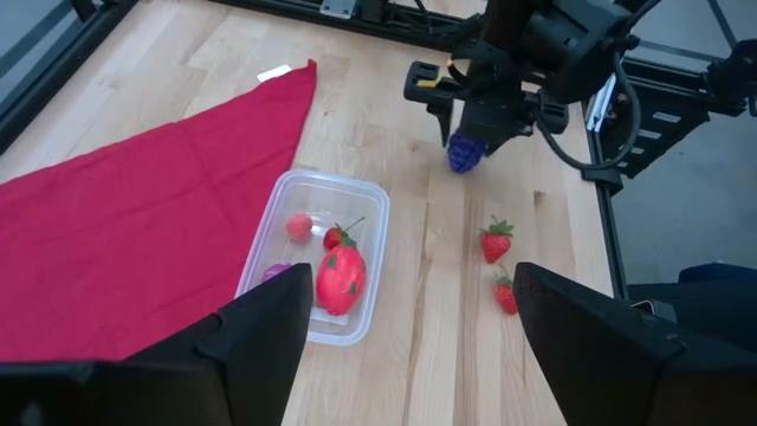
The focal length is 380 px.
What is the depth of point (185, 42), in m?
0.562
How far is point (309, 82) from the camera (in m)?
0.545
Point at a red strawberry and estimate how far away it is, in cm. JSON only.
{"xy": [495, 236], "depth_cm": 43.5}
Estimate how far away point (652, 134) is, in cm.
70.4
